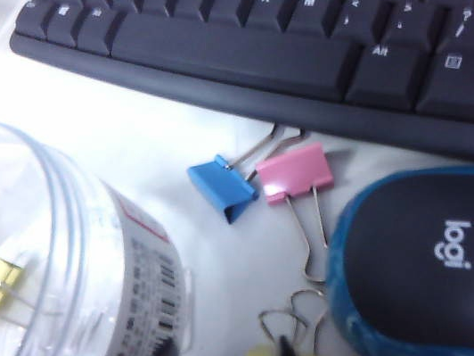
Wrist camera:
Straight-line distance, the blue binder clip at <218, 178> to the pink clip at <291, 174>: 0.03 metres.
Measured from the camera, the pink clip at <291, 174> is 0.15 metres away.
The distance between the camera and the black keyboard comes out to 0.14 metres.
